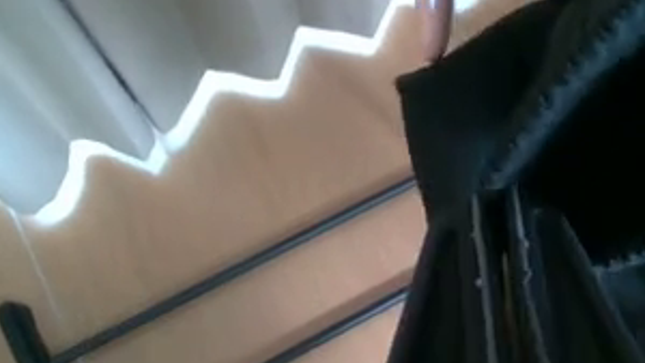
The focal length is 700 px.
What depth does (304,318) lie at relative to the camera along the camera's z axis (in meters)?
1.178

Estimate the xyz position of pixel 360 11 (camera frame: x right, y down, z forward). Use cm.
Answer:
(7.3, -31.0, 133.7)

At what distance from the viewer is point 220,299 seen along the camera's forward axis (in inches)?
47.45

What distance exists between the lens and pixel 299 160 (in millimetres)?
1294

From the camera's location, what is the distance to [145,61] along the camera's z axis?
116.5 cm

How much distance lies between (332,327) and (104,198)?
462 millimetres

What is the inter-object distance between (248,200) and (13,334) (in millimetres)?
426

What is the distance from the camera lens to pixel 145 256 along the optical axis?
125.0cm

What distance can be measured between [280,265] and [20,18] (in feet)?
1.704

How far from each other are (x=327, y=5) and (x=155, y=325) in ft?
2.090

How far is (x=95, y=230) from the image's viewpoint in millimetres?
1277

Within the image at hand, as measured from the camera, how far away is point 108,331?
119.1 centimetres

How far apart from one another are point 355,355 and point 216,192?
0.381m

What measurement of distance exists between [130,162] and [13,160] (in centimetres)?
18.4

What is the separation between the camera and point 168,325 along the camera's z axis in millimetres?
1197

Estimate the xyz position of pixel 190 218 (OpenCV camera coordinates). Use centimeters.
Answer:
(-22.4, 6.7, 127.0)

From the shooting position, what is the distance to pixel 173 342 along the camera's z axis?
118.5cm

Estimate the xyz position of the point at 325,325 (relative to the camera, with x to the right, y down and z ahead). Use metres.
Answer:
(0.005, 0.241, 1.169)
